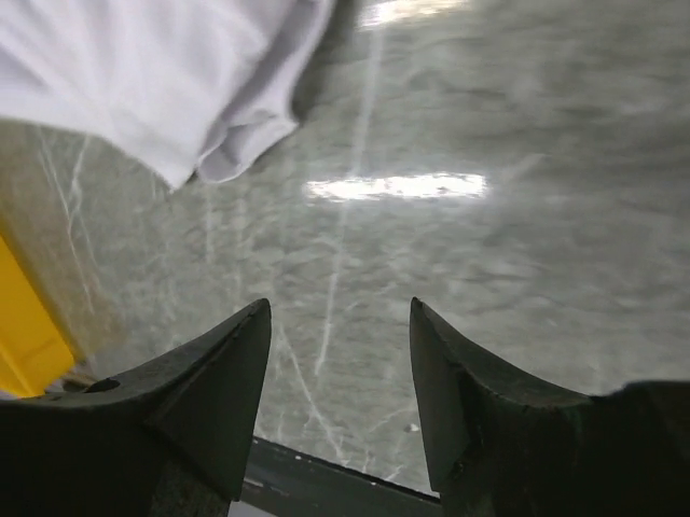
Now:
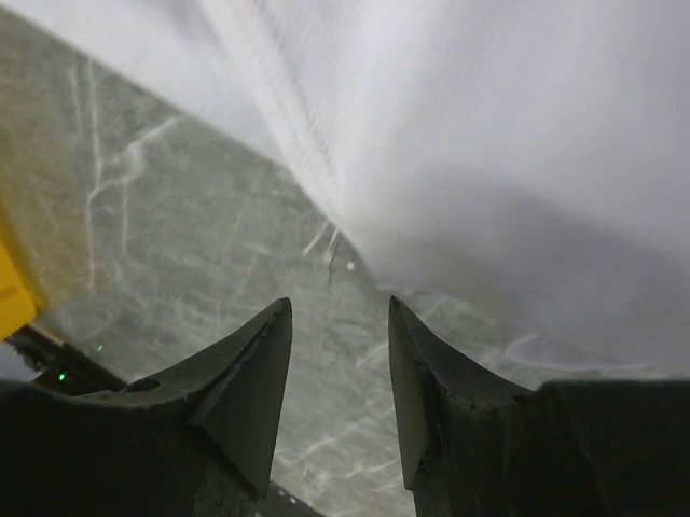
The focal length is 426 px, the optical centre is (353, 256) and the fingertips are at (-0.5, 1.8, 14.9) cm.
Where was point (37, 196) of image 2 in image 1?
[48, 251]
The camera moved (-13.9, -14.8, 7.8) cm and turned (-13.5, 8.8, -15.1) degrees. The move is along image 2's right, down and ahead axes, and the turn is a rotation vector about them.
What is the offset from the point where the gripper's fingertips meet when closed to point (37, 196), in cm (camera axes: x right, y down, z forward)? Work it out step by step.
Same point in image 1: (48, 251)
Lens distortion: small
Corrected for the turn = (48, 251) rotated by (13.5, -8.8, 15.1) degrees = (-57, 34)
Parallax in y = 34 - 196 = -162 px
Pixels from centre = 34 - 256 = -222 px
Depth = (focal length * move down - pixels from centre * move ahead) / parallax = (426 * (-14.8) - (-222) * 7.8) / (-162) = (-6304.8 - (-1731.6)) / (-162) = -4573.2 / (-162) = 28.2 cm
Right of the camera ≈ -21.3 cm
Down from the camera ≈ -4.0 cm
Offset = (right, down, depth) - fingertips = (-21.3, -4.0, 28.2) - (-0.5, 1.8, 14.9) = (-20.8, -5.8, 13.3) cm
Between the fingers? no
